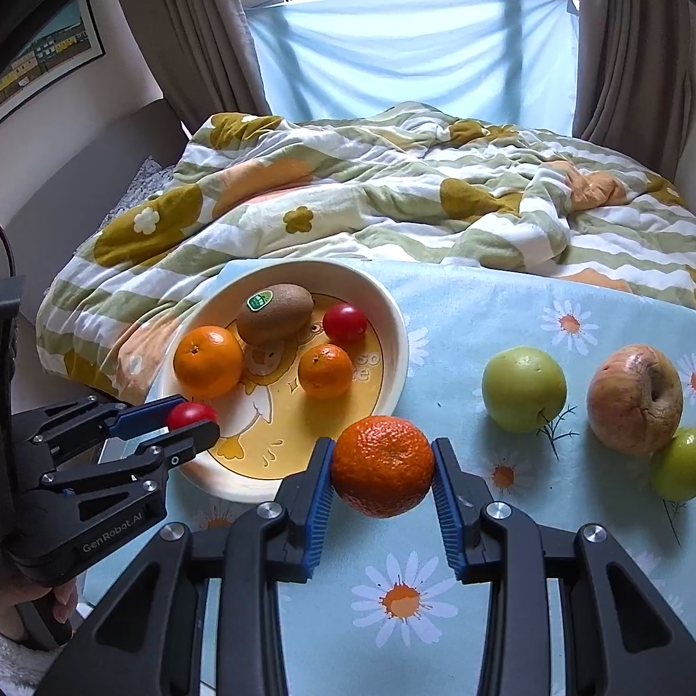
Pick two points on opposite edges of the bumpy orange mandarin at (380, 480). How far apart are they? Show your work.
Real span ≈ 3.5 cm
Endpoints: (374, 517), (391, 416)
Span in pixels = √((391 − 374)² + (517 − 416)²) = 102 px
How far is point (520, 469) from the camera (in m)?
0.193
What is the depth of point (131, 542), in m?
0.189
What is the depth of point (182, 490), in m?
0.213
